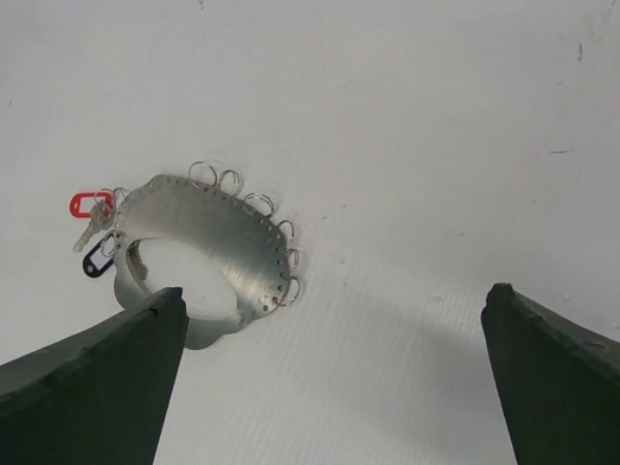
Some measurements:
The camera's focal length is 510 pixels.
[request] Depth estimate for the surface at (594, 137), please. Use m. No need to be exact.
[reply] 0.31 meters
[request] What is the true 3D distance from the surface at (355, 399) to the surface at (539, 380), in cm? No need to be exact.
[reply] 24 centimeters
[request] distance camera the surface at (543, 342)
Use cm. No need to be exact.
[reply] 10 centimeters
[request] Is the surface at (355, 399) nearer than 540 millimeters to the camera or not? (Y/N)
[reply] Y
